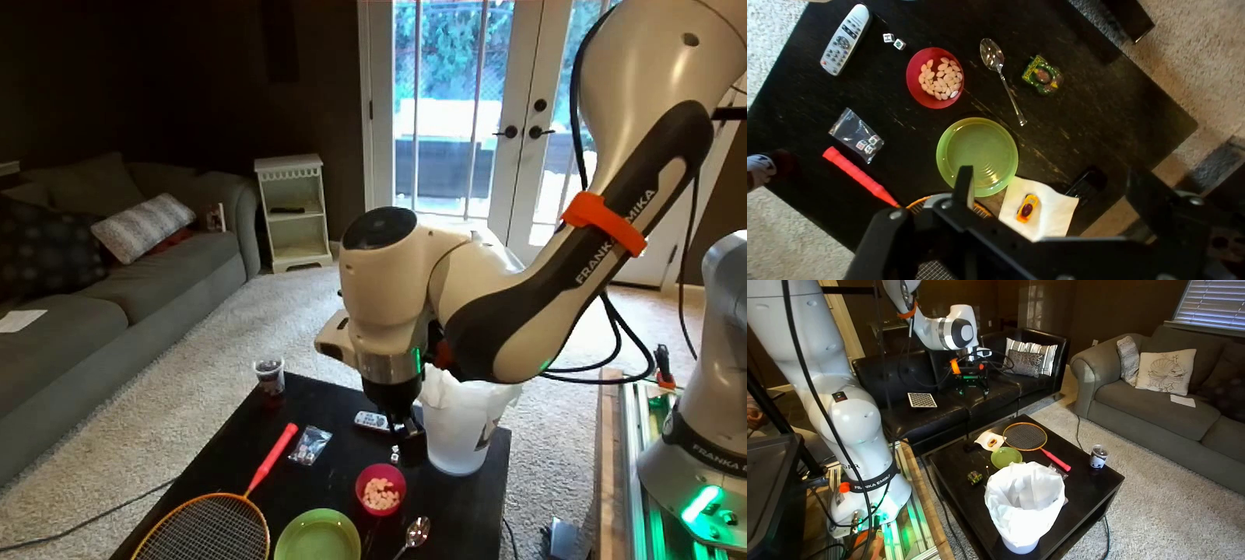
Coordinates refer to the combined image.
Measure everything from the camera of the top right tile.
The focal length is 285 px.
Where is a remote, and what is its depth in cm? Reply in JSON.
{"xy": [846, 38], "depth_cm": 60.8}
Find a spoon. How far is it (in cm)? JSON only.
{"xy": [1001, 73], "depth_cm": 60.4}
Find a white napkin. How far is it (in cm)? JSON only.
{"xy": [1054, 211], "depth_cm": 68.1}
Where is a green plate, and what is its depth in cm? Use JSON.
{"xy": [976, 151], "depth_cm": 66.4}
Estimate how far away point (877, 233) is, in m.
0.097
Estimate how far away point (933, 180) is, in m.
0.694
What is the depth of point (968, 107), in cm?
63.7
